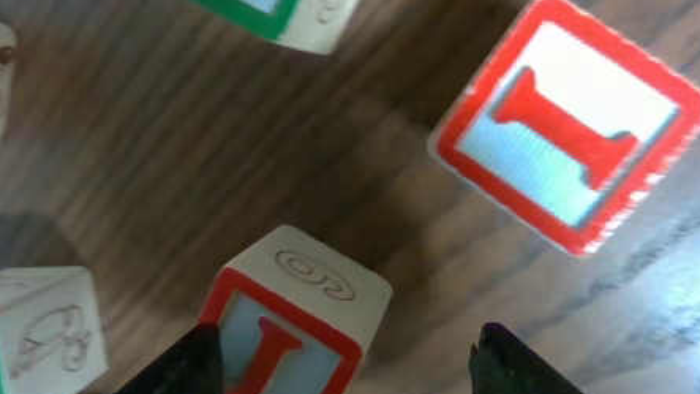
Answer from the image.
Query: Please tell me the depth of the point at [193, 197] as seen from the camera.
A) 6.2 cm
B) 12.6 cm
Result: B) 12.6 cm
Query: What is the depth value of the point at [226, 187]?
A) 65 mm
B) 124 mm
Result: B) 124 mm
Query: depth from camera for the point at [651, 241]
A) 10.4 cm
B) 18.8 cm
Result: A) 10.4 cm
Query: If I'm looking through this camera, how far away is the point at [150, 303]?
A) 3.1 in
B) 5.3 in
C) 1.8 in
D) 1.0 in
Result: B) 5.3 in
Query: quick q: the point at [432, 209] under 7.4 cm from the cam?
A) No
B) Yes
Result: A) No
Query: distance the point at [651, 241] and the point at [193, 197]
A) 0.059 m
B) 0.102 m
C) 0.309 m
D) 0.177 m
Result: B) 0.102 m
